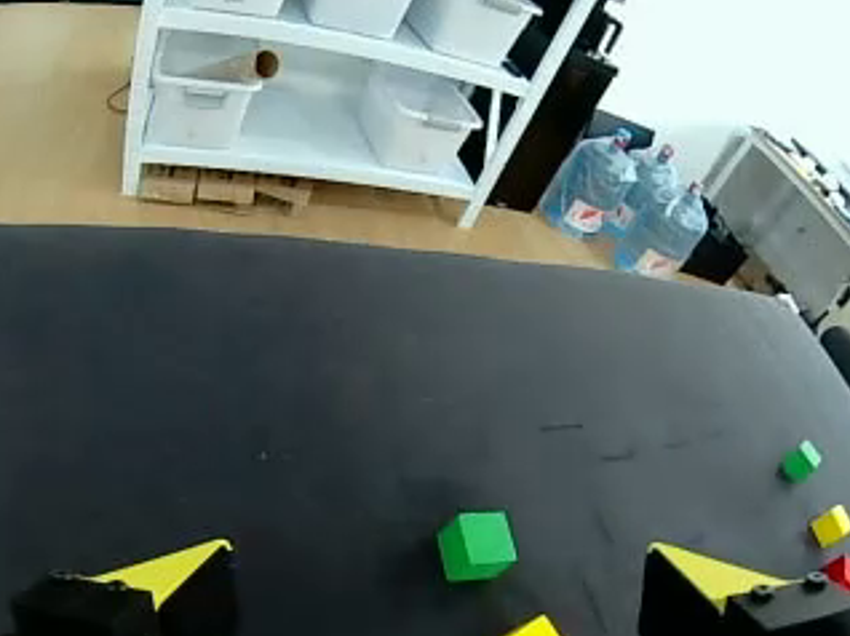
### Could you tell me whether the green cube located at (x=479, y=549) would fit into a gap 2.2 centimeters wide?
A. Yes
B. No
B

